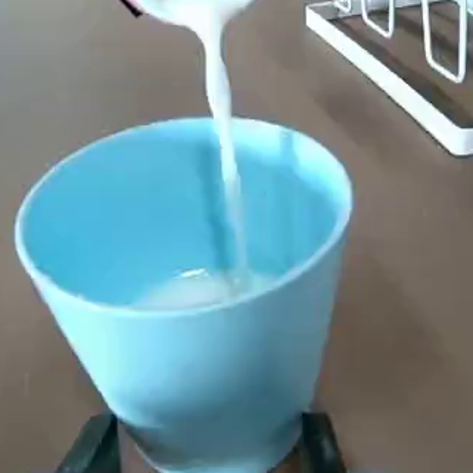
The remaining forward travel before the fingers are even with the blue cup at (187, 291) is 22 mm.
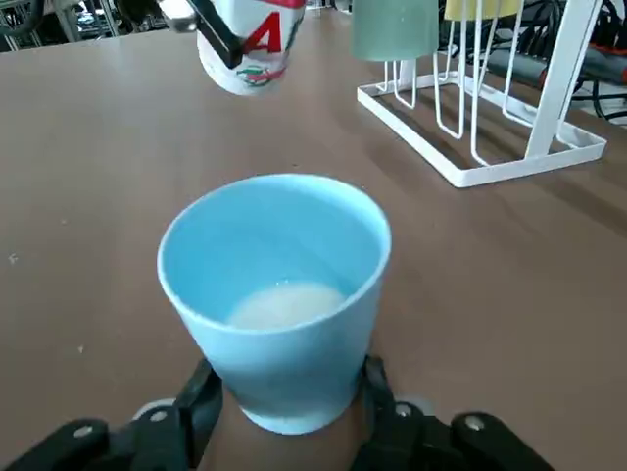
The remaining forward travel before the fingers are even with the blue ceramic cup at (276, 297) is 11 mm.
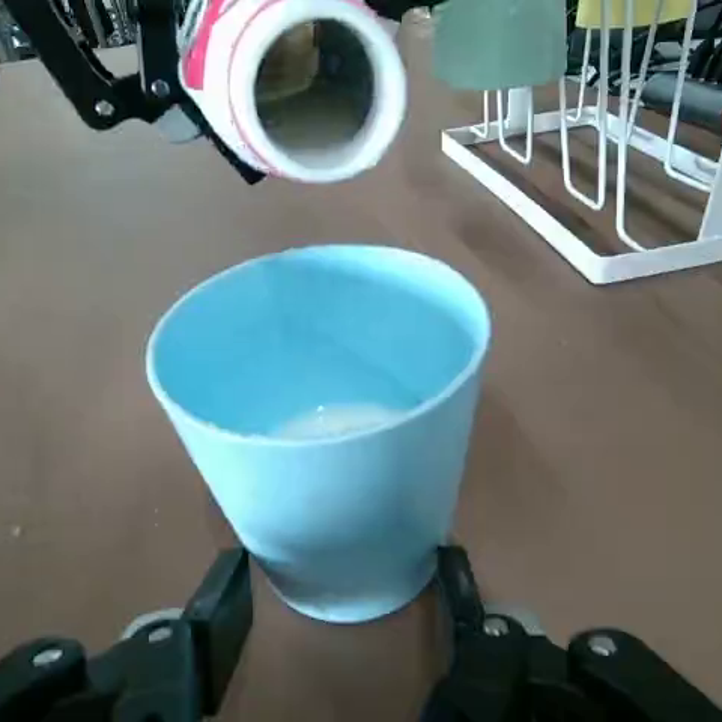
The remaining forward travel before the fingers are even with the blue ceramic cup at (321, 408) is 22 mm.
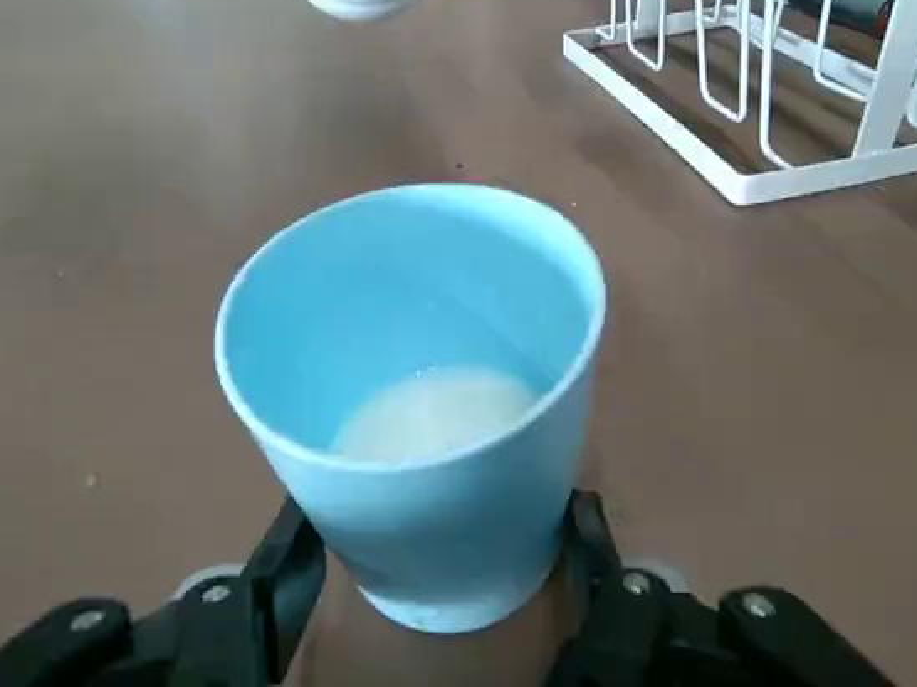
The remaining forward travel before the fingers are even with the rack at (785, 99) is 229 mm.
